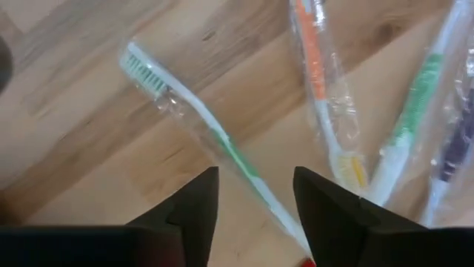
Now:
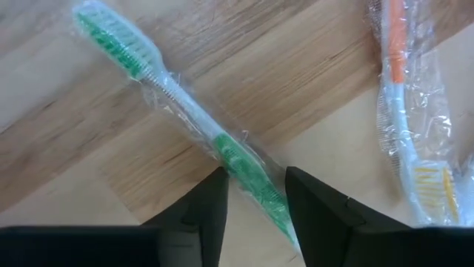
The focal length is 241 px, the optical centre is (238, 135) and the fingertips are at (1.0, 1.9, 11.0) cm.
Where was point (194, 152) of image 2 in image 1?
[187, 150]
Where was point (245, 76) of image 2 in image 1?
[218, 98]
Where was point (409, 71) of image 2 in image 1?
[327, 91]
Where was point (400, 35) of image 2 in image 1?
[318, 68]
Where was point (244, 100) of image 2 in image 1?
[220, 113]
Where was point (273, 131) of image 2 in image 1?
[240, 135]
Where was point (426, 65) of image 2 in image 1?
[339, 87]
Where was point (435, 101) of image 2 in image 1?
[348, 111]
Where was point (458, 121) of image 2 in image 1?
[365, 124]
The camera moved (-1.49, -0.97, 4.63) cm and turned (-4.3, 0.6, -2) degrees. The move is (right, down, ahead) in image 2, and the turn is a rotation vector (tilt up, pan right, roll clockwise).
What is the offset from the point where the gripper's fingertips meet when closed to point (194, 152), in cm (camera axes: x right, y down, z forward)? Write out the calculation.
In image 1: (187, 150)
Lens distortion: small
With the camera's turn undone = (187, 150) rotated by (4.3, -0.6, 2) degrees = (184, 130)
Shift in y = 130 - 152 = -22 px
Pixels from centre = 130 - 135 = -5 px
Depth = (focal length × move down - pixels from centre × move ahead) / shift = (241 × (-0.97) - (-5) × 4.63) / (-22) = (-233.77 - (-23.15)) / (-22) = -210.62 / (-22) = 9.6 cm
Right of the camera = (x - centre x) × depth / focal length = (194 - 238) × 9.6 / 241 = -1.8 cm
Down from the camera = (y - centre y) × depth / focal length = (152 - 135) × 9.6 / 241 = 0.7 cm
Offset = (right, down, depth) - fingertips = (-1.8, 0.7, 9.6) - (1.0, 1.9, 11.0) = (-2.8, -1.2, -1.4) cm
Between the fingers? maybe
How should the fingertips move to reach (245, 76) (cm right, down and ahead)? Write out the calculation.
In image 1: (218, 98)
Lens distortion: small
With the camera's turn undone = (218, 98) rotated by (4.3, -0.6, 2) degrees = (217, 78)
Shift in x = 217 - 245 = -28 px
Pixels from centre = 217 - 238 = -21 px
Depth = (focal length × move right - pixels from centre × move ahead) / shift = (241 × (-1.49) - (-21) × 4.63) / (-28) = (-359.09 - (-97.23)) / (-28) = -261.86 / (-28) = 9.4 cm
Right of the camera = (x - centre x) × depth / focal length = (245 - 238) × 9.4 / 241 = 0.3 cm
Down from the camera = (y - centre y) × depth / focal length = (76 - 135) × 9.4 / 241 = -2.3 cm
Offset = (right, down, depth) - fingertips = (0.3, -2.3, 9.4) - (1.0, 1.9, 11.0) = (-0.7, -4.2, -1.6) cm
Between the fingers? no
